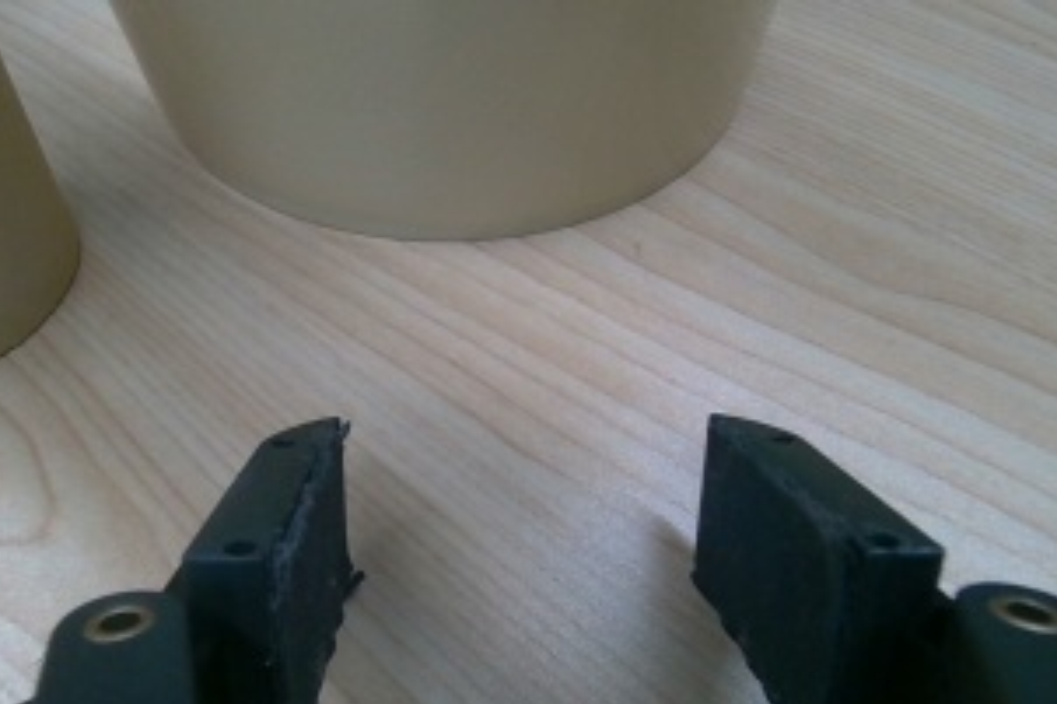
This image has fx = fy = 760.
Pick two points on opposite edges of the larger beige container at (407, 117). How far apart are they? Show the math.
True size ≈ 10.9 cm
Edges: (173, 119), (729, 119)
Size in the image = 729 - 173 = 556 px
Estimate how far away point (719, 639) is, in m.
0.104
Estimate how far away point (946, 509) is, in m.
0.114
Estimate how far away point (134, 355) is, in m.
0.129
